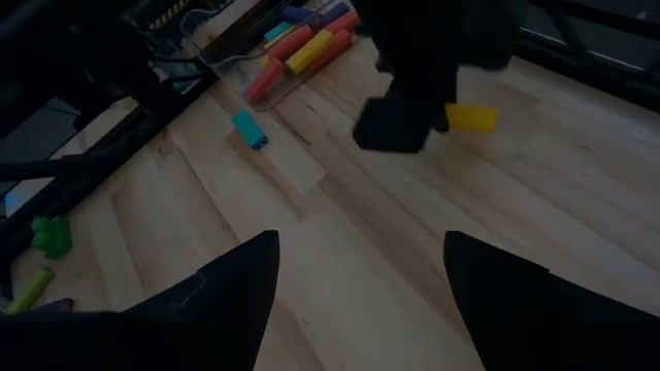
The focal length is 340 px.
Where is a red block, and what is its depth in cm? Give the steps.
Pixel: (271, 73)
Endpoints: (250, 100), (280, 62)
Span in pixels = √((280 − 250)² + (100 − 62)²) = 48 px
Real span ≈ 7.2 cm
Distance from the camera = focal length × real span ÷ span in pixels = 340 × 7.2 ÷ 48 = 51.0 cm
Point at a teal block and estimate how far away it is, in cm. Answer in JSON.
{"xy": [249, 129], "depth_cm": 47.4}
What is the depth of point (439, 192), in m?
0.35
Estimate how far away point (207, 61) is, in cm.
59.0
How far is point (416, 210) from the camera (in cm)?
34.8
